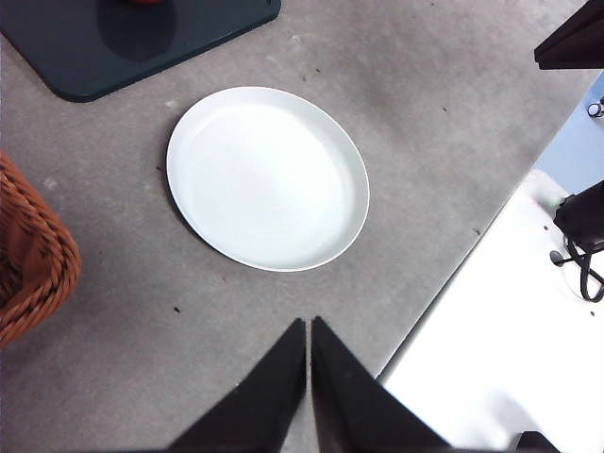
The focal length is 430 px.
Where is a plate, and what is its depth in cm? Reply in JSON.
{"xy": [267, 175], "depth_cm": 39.7}
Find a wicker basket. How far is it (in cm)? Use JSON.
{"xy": [41, 264], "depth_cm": 25.8}
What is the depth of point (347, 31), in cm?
52.1
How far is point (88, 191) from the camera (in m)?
0.337
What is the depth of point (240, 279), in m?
0.352
